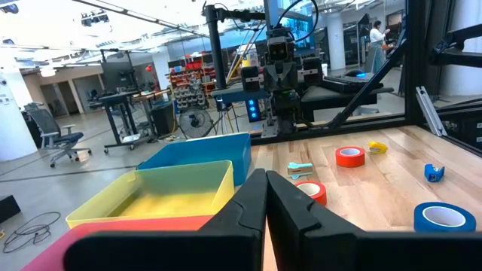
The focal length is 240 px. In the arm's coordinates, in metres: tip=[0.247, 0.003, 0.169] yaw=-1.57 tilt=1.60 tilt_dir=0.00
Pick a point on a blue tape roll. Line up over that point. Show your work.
Blue tape roll: pixel (439, 217)
Spot straight below the gripper: below the picture
Offset right in the picture: about 0.189 m
Offset up in the picture: about 0.141 m
Picture right, in the arm's axes = (cos(yaw), sin(yaw)) = (cos(-1.57), sin(-1.57)) = (0.001, -1.000)
Picture up, in the arm's axes = (-sin(yaw), cos(yaw)) = (1.000, 0.001)
Move = offset right * picture right + offset up * picture up = 0.189 * (0.001, -1.000) + 0.141 * (1.000, 0.001) = (0.141, -0.189) m
New position = tip + move = (0.247, 0.003) + (0.141, -0.189) = (0.388, -0.186) m
Distance to move = sqrt(0.141^2 + (-0.189)^2) = 0.236 m
Already lined up (within 0.02 m)? 0.236 >= 0.02, so no
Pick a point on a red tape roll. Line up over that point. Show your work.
Red tape roll: pixel (350, 154)
Spot straight below the gripper: below the picture
Offset right in the picture: about 0.177 m
Offset up in the picture: about 0.366 m
Picture right, in the arm's axes = (cos(yaw), sin(yaw)) = (cos(-1.57), sin(-1.57)) = (0.001, -1.000)
Picture up, in the arm's axes = (-sin(yaw), cos(yaw)) = (1.000, 0.001)
Move = offset right * picture right + offset up * picture up = 0.177 * (0.001, -1.000) + 0.366 * (1.000, 0.001) = (0.366, -0.177) m
New position = tip + move = (0.247, 0.003) + (0.366, -0.177) = (0.613, -0.174) m
Distance to move = sqrt(0.366^2 + (-0.177)^2) = 0.407 m
Already lined up (within 0.02 m)? 0.407 >= 0.02, so no
